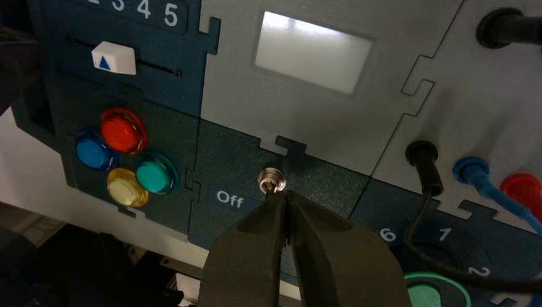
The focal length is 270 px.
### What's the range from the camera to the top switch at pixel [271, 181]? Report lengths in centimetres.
15.6

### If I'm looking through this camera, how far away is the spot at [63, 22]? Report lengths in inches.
5.9

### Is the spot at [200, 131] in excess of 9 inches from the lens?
No

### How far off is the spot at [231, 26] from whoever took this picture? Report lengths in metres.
0.128

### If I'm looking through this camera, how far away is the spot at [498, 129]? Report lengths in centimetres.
11.6

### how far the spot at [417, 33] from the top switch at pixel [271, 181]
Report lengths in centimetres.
10.0

